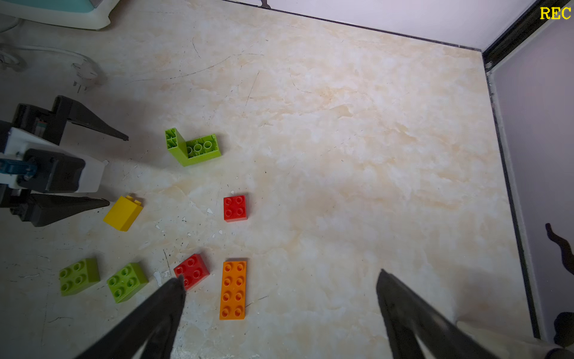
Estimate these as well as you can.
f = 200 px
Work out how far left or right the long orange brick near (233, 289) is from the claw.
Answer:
63 mm left or so.
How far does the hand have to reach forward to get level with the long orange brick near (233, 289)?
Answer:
111 mm ahead.
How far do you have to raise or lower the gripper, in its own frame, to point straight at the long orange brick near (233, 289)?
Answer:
Go 160 mm down.
